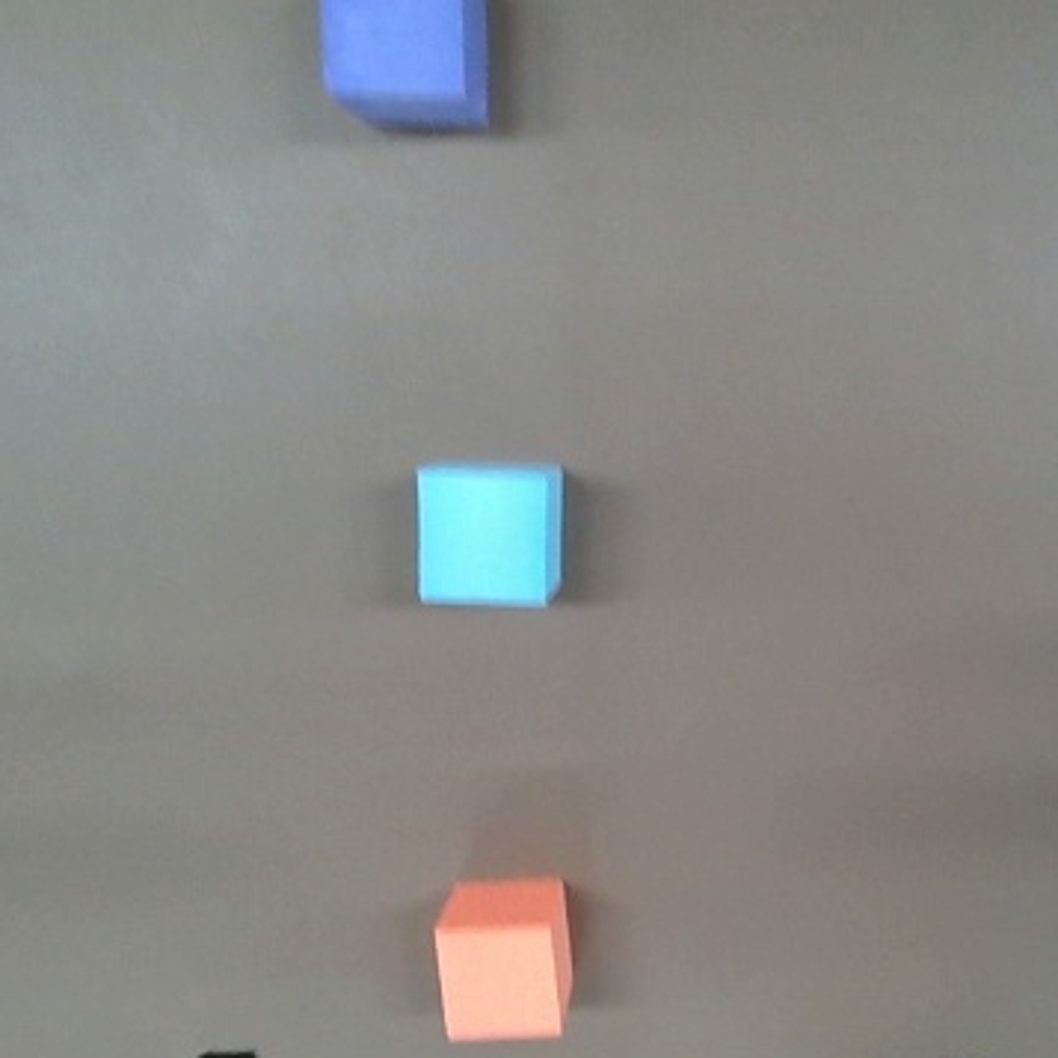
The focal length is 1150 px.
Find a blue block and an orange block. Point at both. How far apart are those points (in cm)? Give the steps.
Blue block: at (493, 534), depth ≈ 53.2 cm
Orange block: at (505, 958), depth ≈ 59.0 cm
Gap in the image plane ≈ 21.1 cm
Depth gap = 59.0 - 53.2 = 5.8 cm
Total distance = √(gap in the image plane² + depth gap²) = √(21.1² + 5.8²) = 21.9 cm
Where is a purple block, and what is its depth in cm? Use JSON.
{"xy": [407, 31], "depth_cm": 47.9}
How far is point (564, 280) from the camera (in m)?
0.560
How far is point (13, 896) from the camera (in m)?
0.642
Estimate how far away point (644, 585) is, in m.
0.599
